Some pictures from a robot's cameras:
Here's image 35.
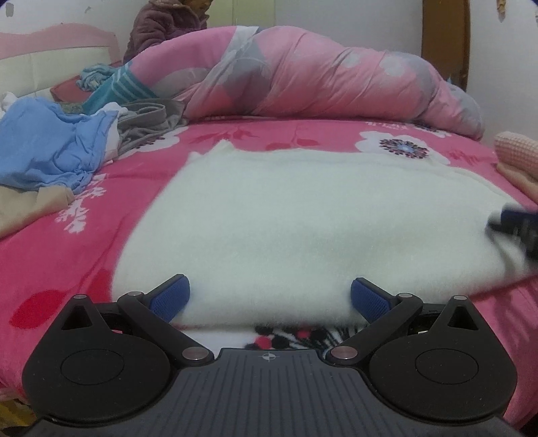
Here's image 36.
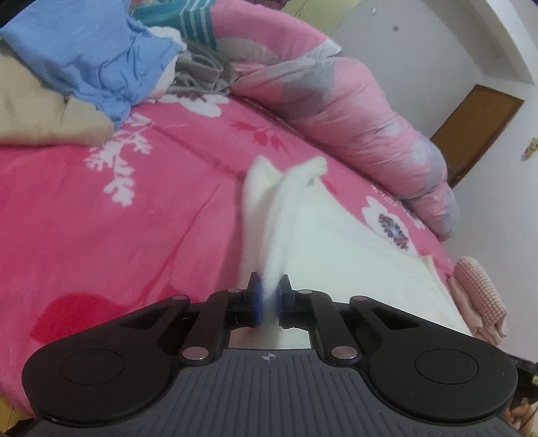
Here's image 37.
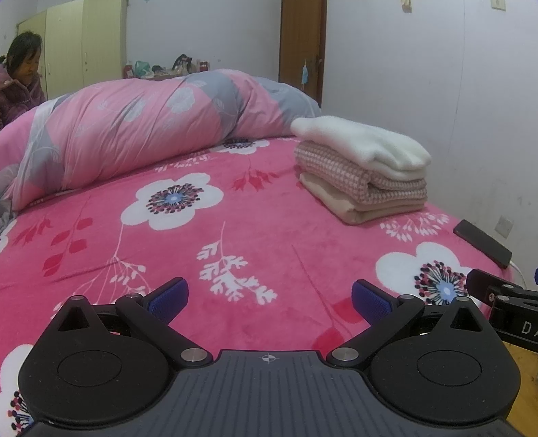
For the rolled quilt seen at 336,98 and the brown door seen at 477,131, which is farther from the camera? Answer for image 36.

The brown door.

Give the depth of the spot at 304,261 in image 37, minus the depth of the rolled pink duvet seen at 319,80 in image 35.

-16.4 cm.

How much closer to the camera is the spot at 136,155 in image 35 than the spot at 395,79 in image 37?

78.9 cm.

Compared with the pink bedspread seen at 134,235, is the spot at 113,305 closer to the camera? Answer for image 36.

Yes.

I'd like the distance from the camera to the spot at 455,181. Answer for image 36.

180.5 cm.

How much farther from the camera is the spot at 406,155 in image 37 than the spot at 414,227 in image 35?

29.2 cm.

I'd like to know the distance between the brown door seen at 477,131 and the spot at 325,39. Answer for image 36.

221.8 cm.

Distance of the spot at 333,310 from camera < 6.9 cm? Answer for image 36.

No.

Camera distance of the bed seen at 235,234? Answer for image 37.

45.4 cm.

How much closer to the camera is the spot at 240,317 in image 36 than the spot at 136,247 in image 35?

5.6 cm.

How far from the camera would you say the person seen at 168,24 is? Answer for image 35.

69.3 cm.

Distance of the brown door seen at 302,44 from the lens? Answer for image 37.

185.8 cm.

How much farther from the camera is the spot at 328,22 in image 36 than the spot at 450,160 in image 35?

107.7 cm.

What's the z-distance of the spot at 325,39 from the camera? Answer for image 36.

51.8 cm.

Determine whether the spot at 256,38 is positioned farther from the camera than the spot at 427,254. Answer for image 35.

Yes.

